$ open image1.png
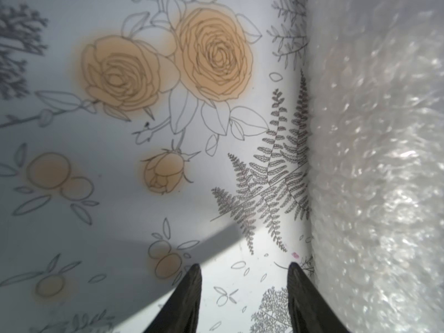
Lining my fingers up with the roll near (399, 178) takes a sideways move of 3 inches right.
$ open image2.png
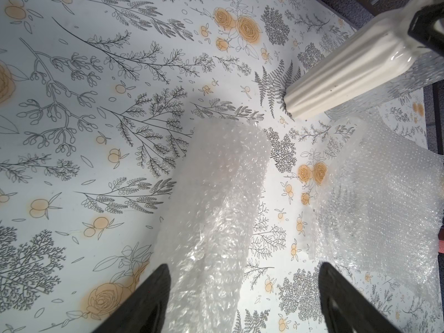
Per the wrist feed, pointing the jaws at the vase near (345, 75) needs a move up.
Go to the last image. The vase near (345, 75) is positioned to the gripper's right.
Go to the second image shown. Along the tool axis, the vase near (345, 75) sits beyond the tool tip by 6 inches.
